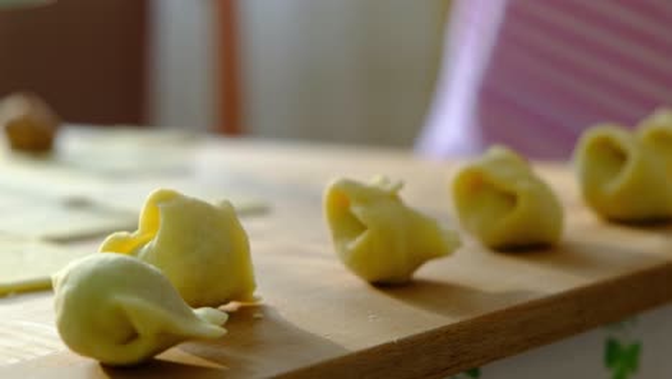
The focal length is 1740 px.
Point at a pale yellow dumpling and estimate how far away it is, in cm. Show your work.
Location: (125, 310)
Edge pixels: (55, 296), (224, 332)
Apparent size = sqrt((224 - 55)^2 + (332 - 296)^2) = 173 px
Physical size ≈ 4.0 cm
Depth = focal length * physical size / apparent size = 1740 * 4.0 / 173 = 40.2 cm
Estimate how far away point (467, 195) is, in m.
0.548
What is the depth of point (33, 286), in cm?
49.4
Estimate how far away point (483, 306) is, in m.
0.463
